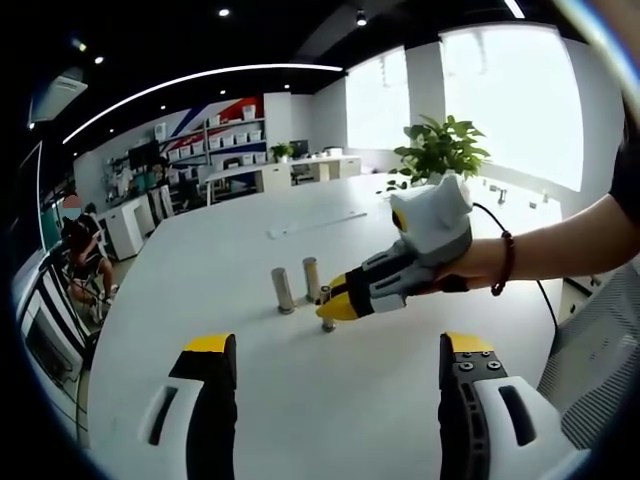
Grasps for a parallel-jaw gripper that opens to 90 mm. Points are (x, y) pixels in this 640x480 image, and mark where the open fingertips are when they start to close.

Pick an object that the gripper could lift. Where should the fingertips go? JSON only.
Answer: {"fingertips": [[268, 293], [297, 287]]}

